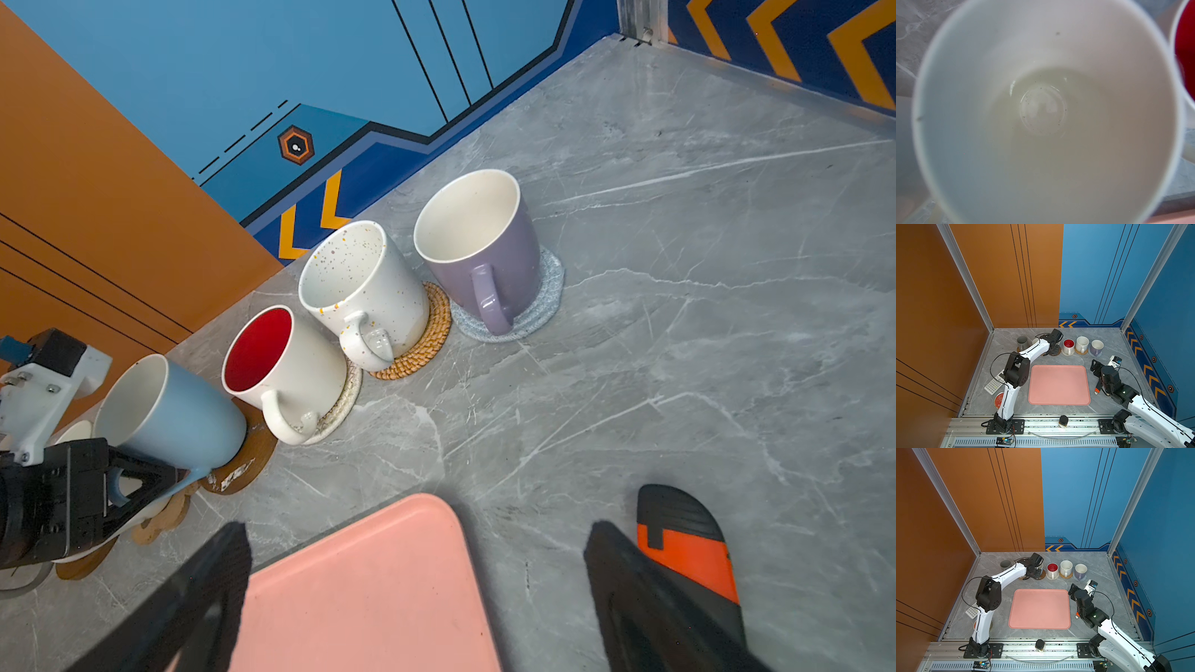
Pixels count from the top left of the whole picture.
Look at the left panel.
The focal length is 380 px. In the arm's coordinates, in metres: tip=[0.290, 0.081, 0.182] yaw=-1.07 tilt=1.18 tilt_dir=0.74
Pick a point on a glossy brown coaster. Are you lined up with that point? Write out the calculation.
Glossy brown coaster: at (249, 463)
Spot straight below the gripper: (567, 588)
Gap right in the image ≈ -0.282 m
Gap up in the image ≈ 0.110 m
Image right, in the arm's axes = (cos(yaw), sin(yaw)) = (cos(-1.07), sin(-1.07)) = (0.480, -0.877)
Image up, in the arm's axes = (-sin(yaw), cos(yaw)) = (0.877, 0.480)
Move = gap right × image right + gap up × image up = -0.282 × (0.480, -0.877) + 0.110 × (0.877, 0.480) = (-0.039, 0.300) m
Goal = tip + move = (0.290, 0.081) + (-0.039, 0.300) = (0.251, 0.381) m
Distance to move = √((-0.039)² + 0.300²) = 0.303 m
Lined up (within 0.02 m)? 0.303 ≥ 0.02, so no
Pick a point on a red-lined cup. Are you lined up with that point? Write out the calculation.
Red-lined cup: at (282, 372)
Spot straight below the gripper: (567, 588)
Gap right in the image ≈ -0.179 m
Gap up in the image ≈ 0.142 m
Image right, in the arm's axes = (cos(yaw), sin(yaw)) = (cos(-1.07), sin(-1.07)) = (0.480, -0.877)
Image up, in the arm's axes = (-sin(yaw), cos(yaw)) = (0.877, 0.480)
Move = gap right × image right + gap up × image up = -0.179 × (0.480, -0.877) + 0.142 × (0.877, 0.480) = (0.039, 0.225) m
Goal = tip + move = (0.290, 0.081) + (0.039, 0.225) = (0.329, 0.306) m
Distance to move = √(0.039² + 0.225²) = 0.228 m
Lined up (within 0.02 m)? 0.228 ≥ 0.02, so no
